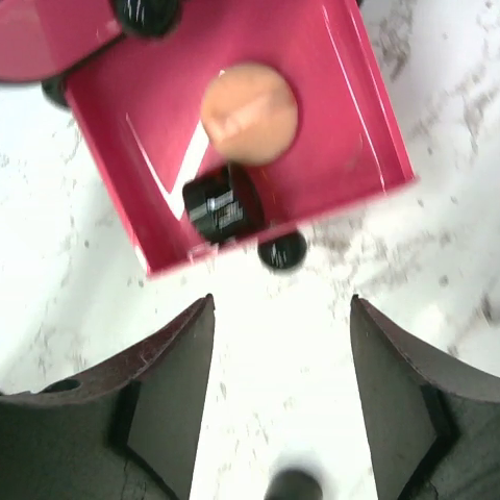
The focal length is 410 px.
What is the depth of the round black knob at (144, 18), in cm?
16.5
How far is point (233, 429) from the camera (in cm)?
34.9
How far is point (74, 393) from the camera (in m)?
0.07
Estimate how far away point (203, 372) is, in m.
0.13
